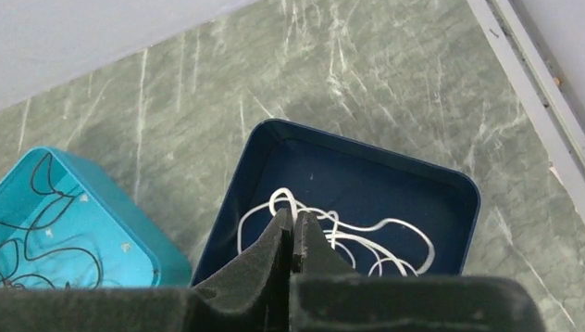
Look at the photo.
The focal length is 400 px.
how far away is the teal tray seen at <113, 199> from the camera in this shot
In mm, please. Depth: 373 millimeters.
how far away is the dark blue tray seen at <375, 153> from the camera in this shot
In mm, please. Depth: 317 millimeters.
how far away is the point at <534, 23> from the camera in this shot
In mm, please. Depth: 379 millimeters.
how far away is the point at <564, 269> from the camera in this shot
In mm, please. Depth: 302 millimeters.
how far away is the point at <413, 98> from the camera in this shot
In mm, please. Depth: 366 millimeters.
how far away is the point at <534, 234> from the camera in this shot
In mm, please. Depth: 313 millimeters.
